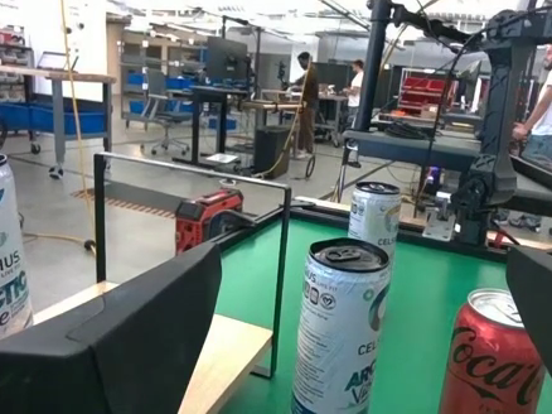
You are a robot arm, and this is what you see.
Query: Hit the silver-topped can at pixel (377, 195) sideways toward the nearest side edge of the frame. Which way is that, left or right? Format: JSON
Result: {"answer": "right"}
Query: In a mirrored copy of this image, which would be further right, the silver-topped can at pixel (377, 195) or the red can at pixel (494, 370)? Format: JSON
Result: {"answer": "the silver-topped can"}
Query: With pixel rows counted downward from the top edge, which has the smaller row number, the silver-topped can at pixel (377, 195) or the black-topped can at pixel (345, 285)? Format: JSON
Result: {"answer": "the silver-topped can"}
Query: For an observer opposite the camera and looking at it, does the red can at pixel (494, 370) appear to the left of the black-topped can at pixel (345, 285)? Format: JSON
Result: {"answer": "yes"}
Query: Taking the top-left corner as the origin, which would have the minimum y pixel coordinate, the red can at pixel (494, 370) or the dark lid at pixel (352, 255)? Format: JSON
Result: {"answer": "the dark lid"}
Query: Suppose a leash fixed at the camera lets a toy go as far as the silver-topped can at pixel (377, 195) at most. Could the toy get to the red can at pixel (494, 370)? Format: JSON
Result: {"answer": "yes"}
